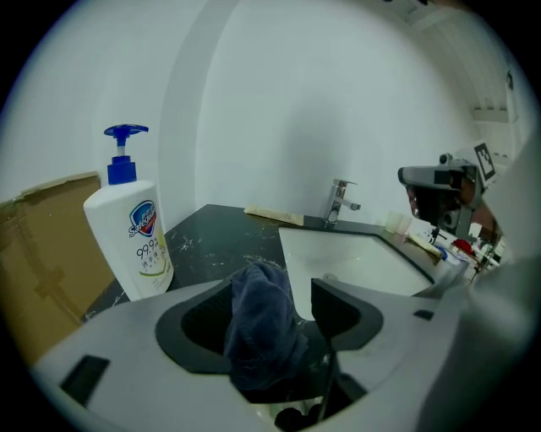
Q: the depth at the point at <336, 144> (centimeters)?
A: About 44.8 centimeters
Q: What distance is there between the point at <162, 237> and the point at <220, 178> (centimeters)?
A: About 37.3 centimeters
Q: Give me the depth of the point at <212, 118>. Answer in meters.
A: About 0.380 meters
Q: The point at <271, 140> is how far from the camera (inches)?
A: About 17.0 inches
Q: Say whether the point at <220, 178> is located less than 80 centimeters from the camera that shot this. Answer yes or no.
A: Yes
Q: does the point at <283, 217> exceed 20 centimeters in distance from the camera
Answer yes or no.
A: Yes
